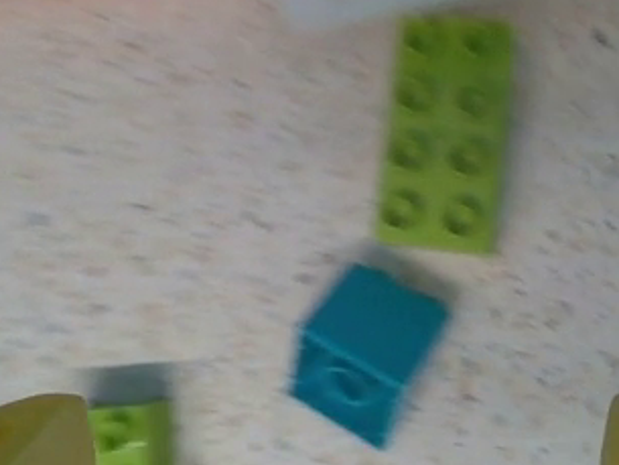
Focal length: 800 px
If this photo were flipped horizontally, which side would the green studded plastic brick at column 449, row 110 be on, left or right?
[A] right [B] left
[B]
In an unaltered print of this photo, which half, left or right, should you tell a friend to check for the green studded plastic brick at column 449, row 110?
[A] left [B] right
[B]
